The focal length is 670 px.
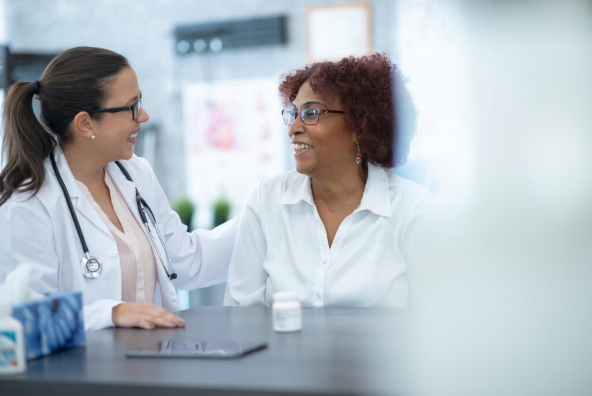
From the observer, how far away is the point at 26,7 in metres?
5.86

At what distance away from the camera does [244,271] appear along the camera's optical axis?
7.00 feet

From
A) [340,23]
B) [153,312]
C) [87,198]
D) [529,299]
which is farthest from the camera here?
[340,23]

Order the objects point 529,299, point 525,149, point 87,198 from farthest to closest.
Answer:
point 87,198, point 529,299, point 525,149

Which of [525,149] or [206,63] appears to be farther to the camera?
[206,63]

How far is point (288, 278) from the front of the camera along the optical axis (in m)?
2.01

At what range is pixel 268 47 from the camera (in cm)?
524

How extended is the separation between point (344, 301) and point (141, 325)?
0.59 meters

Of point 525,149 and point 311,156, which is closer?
point 525,149

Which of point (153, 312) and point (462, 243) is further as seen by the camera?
point (153, 312)

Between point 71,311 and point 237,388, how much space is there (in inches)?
20.2

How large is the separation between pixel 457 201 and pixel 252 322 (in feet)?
3.04

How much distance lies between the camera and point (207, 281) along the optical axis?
241 centimetres

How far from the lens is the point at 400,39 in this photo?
16.1 ft

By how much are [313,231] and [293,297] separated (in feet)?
1.83

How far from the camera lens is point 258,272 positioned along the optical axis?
6.97 ft

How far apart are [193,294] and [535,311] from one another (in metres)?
3.47

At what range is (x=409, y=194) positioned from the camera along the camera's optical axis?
6.70 feet

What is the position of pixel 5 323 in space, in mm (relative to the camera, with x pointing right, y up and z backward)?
(-530, -228, -1227)

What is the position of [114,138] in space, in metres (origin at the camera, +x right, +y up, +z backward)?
(-0.56, 0.18, -2.08)

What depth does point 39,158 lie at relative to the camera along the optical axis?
1983mm

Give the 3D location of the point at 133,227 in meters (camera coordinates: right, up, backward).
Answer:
(-0.52, -0.09, -2.17)

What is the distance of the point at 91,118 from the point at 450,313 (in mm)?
1318
